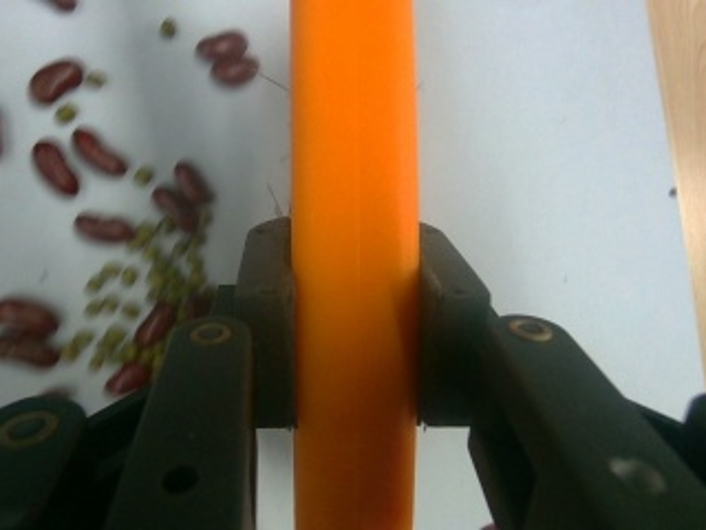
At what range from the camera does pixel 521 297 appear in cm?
21.4

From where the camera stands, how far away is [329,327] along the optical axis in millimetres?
69

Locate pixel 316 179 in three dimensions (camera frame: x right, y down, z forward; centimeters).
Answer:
(-0.5, -1.2, 6.9)

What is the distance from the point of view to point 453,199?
0.641ft

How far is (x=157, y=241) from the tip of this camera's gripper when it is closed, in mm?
64

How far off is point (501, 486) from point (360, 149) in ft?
0.160

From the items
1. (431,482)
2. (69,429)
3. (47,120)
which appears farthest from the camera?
(431,482)

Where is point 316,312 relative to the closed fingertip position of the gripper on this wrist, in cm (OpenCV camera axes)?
(-0.3, 0.0, -4.4)

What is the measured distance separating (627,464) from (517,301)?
17.3 cm

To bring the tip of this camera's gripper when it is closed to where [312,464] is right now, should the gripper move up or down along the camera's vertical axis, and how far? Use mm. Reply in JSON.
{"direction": "down", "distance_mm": 24}

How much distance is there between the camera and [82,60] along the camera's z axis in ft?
0.425

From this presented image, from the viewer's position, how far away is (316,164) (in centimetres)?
6.9

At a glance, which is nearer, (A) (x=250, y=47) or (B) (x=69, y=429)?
(B) (x=69, y=429)

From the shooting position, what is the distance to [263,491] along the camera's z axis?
0.511ft

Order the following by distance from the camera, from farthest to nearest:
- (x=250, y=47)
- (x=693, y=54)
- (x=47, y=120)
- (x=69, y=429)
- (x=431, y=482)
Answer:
(x=693, y=54) > (x=431, y=482) > (x=250, y=47) > (x=47, y=120) > (x=69, y=429)

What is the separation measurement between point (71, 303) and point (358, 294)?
10.0 cm

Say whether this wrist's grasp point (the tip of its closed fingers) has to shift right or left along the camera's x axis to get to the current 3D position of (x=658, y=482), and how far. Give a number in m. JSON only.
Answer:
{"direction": "right", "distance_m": 0.029}

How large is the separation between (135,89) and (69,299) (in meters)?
0.065

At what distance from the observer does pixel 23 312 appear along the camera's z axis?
122mm

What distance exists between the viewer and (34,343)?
0.123 m

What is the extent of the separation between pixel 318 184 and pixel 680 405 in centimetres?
28.6

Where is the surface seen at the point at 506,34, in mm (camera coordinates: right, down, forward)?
(64, -98, 209)

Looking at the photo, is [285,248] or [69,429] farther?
[285,248]

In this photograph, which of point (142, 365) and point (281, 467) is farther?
point (281, 467)

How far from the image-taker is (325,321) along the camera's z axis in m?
0.069

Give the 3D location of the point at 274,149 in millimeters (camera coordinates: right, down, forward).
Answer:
(-26, -39, 158)
